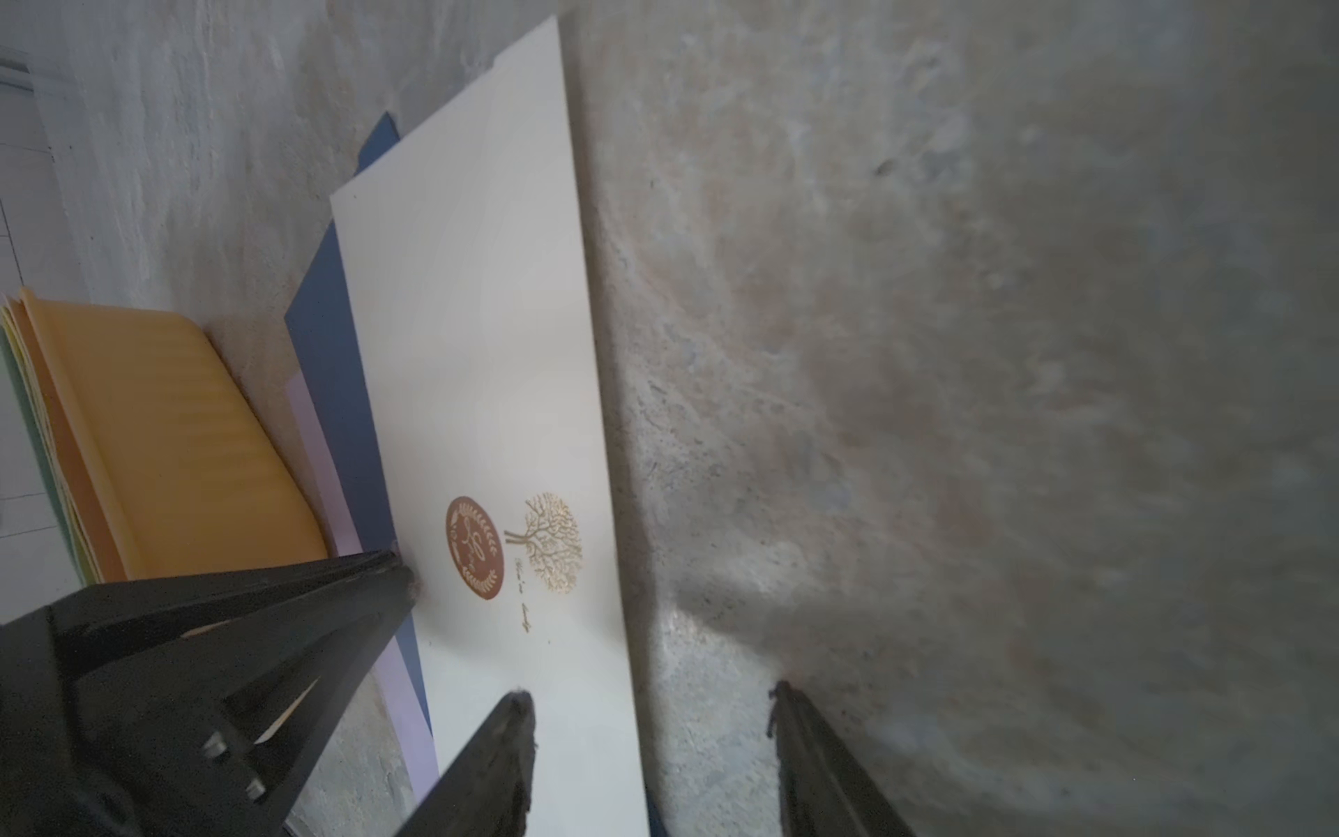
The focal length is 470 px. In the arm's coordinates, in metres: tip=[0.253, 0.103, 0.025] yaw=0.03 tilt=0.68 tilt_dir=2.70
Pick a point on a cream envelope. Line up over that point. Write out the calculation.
Cream envelope: pixel (457, 222)
Going straight down, the gripper lands at: (696, 664)
Error right in the picture: about -0.073 m
Error up in the picture: about 0.098 m
Picture right, in the arm's axes = (cos(yaw), sin(yaw)) = (cos(0.03), sin(0.03)) = (1.000, 0.030)
Picture up, in the arm's axes = (-sin(yaw), cos(yaw)) = (-0.030, 1.000)
Move = error right * picture right + error up * picture up = -0.073 * (1.000, 0.030) + 0.098 * (-0.030, 1.000) = (-0.076, 0.096) m
Goal = tip + move = (0.253, 0.103) + (-0.076, 0.096) = (0.177, 0.199) m
Length of the move = sqrt((-0.076)^2 + 0.096^2) = 0.122 m
Lined up before moving (within 0.02 m)? 0.122 >= 0.02, so no
